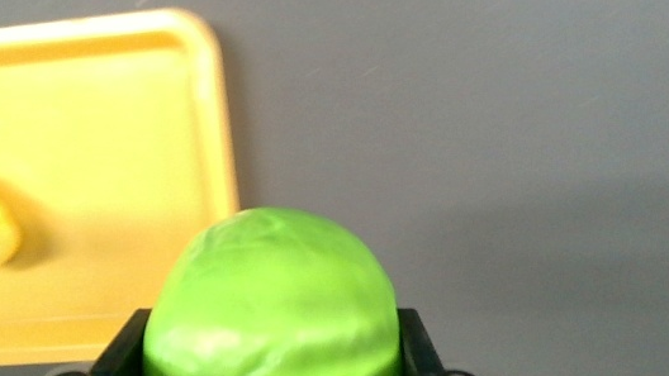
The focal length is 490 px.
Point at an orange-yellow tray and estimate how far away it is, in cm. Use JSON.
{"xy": [90, 120], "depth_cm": 37.9}
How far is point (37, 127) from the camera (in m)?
0.381
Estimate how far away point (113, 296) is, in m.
0.398
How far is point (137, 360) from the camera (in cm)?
13.3
